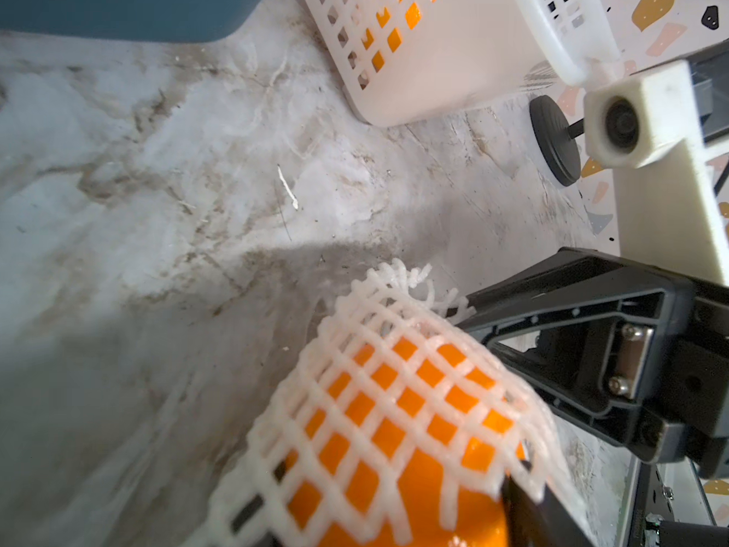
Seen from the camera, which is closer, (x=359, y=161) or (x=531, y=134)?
(x=359, y=161)

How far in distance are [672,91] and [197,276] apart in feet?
0.551

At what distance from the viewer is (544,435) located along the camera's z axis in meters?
0.088

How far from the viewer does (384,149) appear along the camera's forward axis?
0.689 ft

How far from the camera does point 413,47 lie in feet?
0.489

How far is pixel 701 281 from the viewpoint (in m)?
0.129

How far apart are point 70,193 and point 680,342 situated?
201 mm

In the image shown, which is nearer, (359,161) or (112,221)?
(112,221)

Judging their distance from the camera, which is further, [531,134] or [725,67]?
[531,134]

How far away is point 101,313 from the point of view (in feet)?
0.346

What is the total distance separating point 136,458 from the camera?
0.102 meters

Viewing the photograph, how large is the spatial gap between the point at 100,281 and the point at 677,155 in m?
0.191

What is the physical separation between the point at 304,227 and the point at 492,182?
0.666 feet

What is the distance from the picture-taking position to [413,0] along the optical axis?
13.7 cm

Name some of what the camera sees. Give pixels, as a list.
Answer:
- white foam net (385, 296)

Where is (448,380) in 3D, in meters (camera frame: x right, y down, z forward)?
(0.021, 0.025, 0.091)

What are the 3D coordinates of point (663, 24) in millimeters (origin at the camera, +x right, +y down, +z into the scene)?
(388, -302, 447)

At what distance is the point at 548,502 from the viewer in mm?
74
